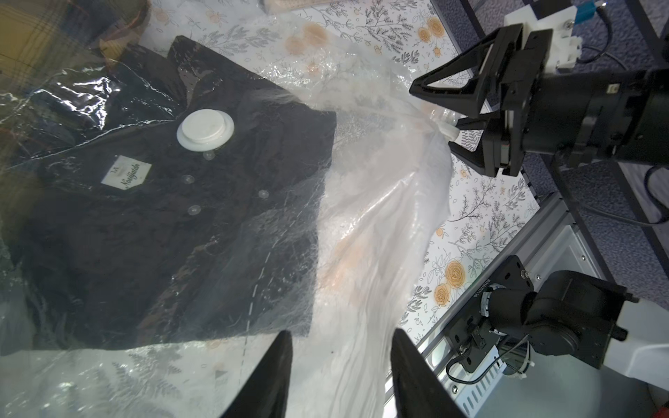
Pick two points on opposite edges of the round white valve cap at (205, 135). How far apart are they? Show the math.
Actual span ≈ 4.5 cm
Edges: (205, 109), (205, 151)
Apparent span = 151 - 109 = 42 px
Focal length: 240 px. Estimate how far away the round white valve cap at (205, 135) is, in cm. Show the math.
Depth = focal length * actual span / apparent span = 240 * 4.5 / 42 = 25.7 cm
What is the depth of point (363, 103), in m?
0.361
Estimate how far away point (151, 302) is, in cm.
21.3
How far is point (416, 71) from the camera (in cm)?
41.3
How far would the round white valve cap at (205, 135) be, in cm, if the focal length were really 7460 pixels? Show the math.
Depth = focal length * actual span / apparent span = 7460 * 4.5 / 42 = 799.3 cm
